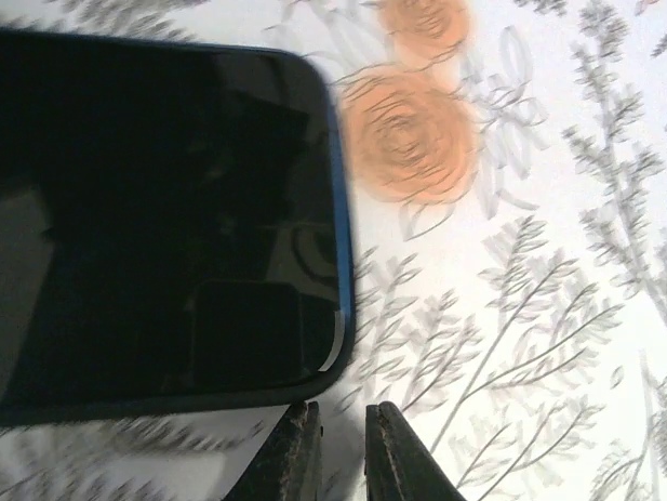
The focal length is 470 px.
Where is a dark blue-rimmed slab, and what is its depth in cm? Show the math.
Pixel: (91, 216)
Endpoints: (115, 40), (115, 418)
Span in pixels = 418 - 40 = 378 px
Real span: about 8.2 cm
Distance = focal length * real span / span in pixels = 470 * 8.2 / 378 = 10.2 cm
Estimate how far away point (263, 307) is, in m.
0.101
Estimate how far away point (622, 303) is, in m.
0.128
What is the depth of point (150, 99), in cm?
10.4
